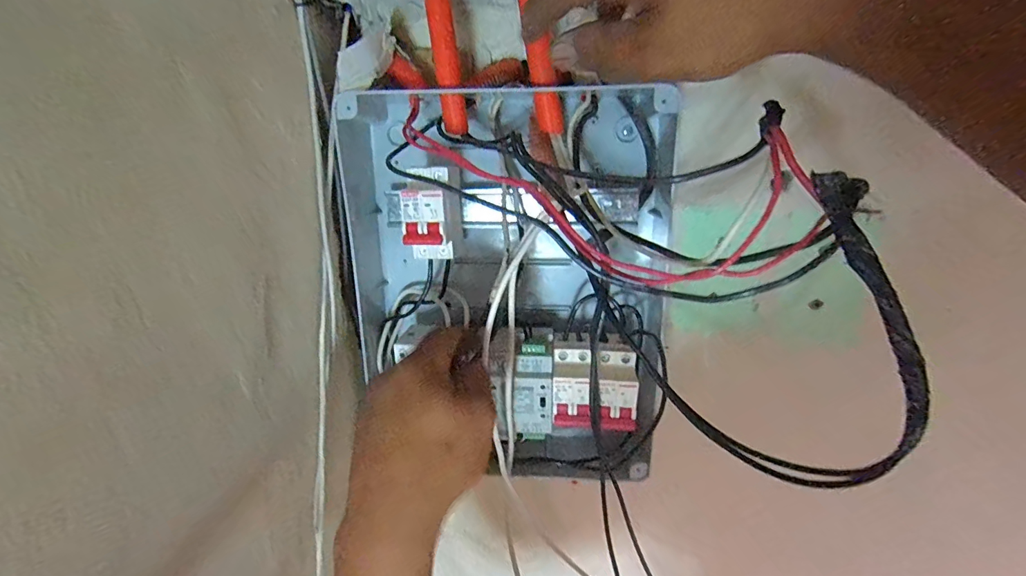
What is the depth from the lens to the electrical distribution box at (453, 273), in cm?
42.3
